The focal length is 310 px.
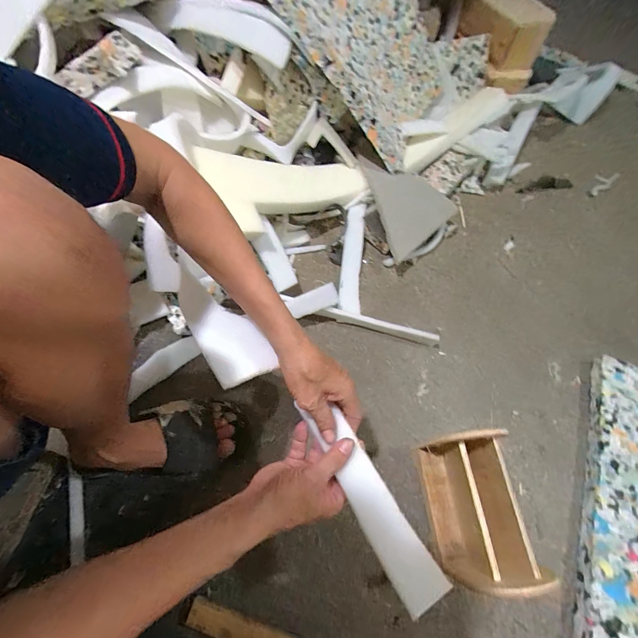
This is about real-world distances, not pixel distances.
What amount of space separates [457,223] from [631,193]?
546 millimetres

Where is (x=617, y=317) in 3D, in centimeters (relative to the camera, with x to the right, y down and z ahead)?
(63.9, -0.4, 67.0)

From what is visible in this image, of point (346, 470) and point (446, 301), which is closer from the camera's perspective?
point (346, 470)

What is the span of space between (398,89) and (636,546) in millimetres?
1023

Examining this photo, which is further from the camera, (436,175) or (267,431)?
(436,175)

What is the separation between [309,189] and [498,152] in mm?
503

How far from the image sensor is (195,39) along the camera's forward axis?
0.619m

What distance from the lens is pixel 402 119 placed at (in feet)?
2.795

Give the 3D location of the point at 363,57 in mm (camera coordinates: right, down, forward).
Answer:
(105, -614, 733)

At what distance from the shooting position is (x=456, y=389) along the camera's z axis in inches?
23.10

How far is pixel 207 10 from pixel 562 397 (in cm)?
99.6

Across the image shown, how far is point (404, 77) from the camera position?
84.6 centimetres

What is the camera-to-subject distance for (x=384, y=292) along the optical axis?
0.682m

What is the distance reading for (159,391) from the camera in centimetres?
57.4

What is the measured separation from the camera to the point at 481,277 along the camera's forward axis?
2.336 feet

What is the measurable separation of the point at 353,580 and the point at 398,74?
1092 mm

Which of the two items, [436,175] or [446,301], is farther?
[436,175]

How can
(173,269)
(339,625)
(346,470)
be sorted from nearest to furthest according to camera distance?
(346,470)
(339,625)
(173,269)

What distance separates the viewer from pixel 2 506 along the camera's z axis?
466 millimetres

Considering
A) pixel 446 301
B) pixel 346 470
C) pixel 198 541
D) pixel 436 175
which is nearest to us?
pixel 198 541

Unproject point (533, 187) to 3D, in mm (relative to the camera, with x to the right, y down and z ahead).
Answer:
(580, -354, 845)

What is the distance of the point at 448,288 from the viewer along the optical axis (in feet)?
2.296

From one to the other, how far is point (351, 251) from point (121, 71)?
1.651 feet
